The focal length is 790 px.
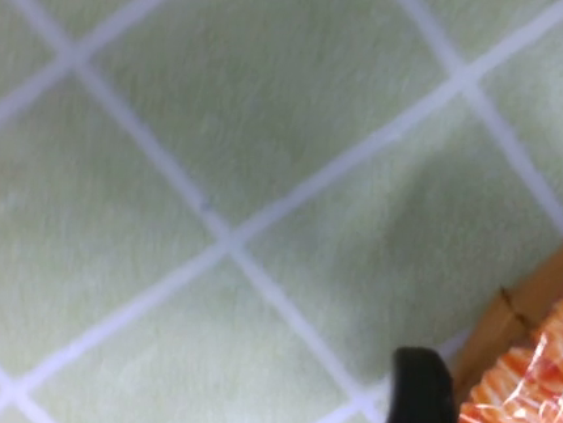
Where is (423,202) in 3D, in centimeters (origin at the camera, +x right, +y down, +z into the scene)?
(2.5, -0.2, 13.9)

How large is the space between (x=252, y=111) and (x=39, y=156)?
0.120 feet

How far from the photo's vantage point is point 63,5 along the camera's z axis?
0.129 m

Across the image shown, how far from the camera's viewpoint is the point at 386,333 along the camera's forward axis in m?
0.146

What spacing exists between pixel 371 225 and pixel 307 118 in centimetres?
2.2

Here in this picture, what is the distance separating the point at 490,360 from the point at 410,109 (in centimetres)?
4.7

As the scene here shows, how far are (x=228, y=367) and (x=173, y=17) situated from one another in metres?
0.063

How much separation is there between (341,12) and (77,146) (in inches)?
1.95

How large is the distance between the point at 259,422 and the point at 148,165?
53mm

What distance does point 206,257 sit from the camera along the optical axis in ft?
0.464

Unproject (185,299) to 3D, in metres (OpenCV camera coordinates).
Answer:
(-0.017, 0.016, 0.143)

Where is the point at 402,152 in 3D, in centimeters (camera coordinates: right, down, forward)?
(2.1, -1.0, 13.7)

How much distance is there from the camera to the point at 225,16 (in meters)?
0.130

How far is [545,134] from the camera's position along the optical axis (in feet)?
0.447

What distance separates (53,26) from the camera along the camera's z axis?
130 mm

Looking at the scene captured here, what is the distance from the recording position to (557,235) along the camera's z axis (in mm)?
141

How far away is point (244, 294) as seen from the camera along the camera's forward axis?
143 millimetres

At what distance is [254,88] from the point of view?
13.4 cm
